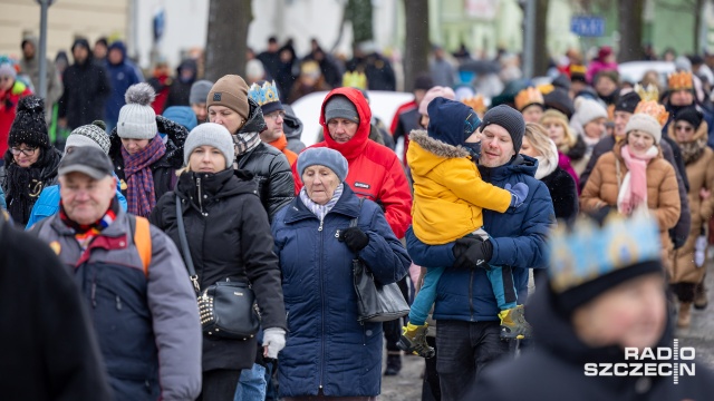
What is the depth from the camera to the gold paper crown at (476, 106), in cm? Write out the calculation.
Edges: (462, 99), (483, 117)
Physical span across the line of sight ~ 25.1 cm
Span in pixels = sqrt((483 - 462)**2 + (117 - 99)**2) = 28 px
Focal length ~ 2910 px
Depth = focal length * physical span / span in pixels = 2910 * 25.1 / 28 = 2608.6 cm
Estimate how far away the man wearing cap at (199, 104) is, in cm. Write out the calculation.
Edges: (205, 79), (197, 123)
Physical span across the line of sight ~ 34.2 cm
Span in pixels = sqrt((205 - 197)**2 + (123 - 79)**2) = 45 px
Depth = focal length * physical span / span in pixels = 2910 * 34.2 / 45 = 2211.6 cm
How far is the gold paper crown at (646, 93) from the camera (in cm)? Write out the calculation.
Edges: (634, 90), (658, 90)
Physical span across the line of sight ~ 22.2 cm
Span in pixels = 658 - 634 = 24 px
Depth = focal length * physical span / span in pixels = 2910 * 22.2 / 24 = 2691.8 cm
